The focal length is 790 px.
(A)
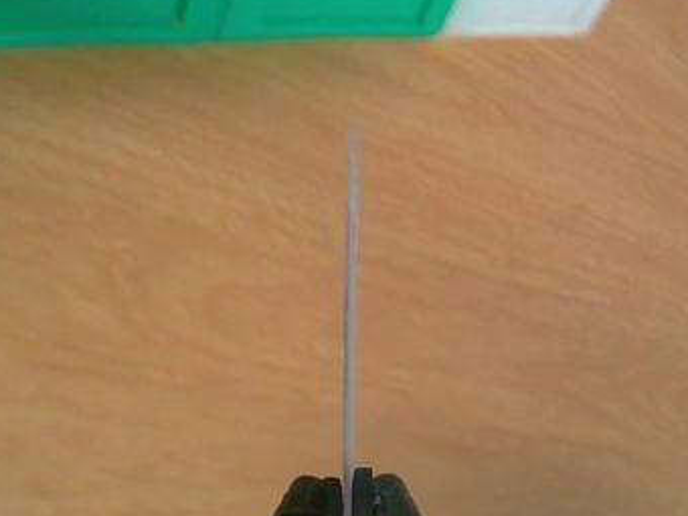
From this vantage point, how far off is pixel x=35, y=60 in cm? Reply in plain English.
The camera is separated from pixel x=35, y=60 by 28.2 cm.
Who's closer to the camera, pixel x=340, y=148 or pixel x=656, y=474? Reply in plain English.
In this photo, of pixel x=340, y=148 and pixel x=656, y=474, the one closer to the camera is pixel x=340, y=148.
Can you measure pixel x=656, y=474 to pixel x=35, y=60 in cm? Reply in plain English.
From pixel x=656, y=474 to pixel x=35, y=60 it is 42.0 cm.
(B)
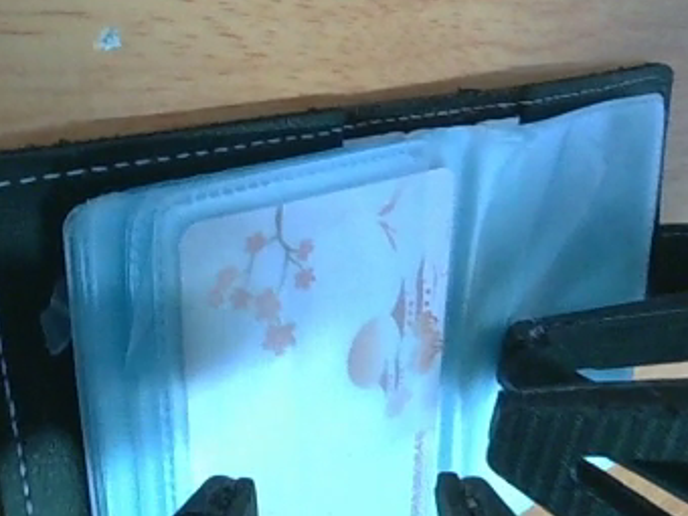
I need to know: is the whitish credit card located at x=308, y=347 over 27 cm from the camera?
Nope
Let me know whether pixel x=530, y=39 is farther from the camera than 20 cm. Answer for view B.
Nope
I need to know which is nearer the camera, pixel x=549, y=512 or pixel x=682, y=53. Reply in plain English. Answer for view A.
Between pixel x=682, y=53 and pixel x=549, y=512, the nearer to the camera turns out to be pixel x=549, y=512.
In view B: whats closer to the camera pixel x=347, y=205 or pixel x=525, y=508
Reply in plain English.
Depth-wise, of pixel x=347, y=205 and pixel x=525, y=508, the nearer is pixel x=347, y=205.
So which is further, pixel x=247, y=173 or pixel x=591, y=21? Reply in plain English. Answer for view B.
From the camera's viewpoint, the farther of pixel x=247, y=173 and pixel x=591, y=21 is pixel x=591, y=21.
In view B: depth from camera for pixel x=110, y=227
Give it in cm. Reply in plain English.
The camera is separated from pixel x=110, y=227 by 9.7 cm.
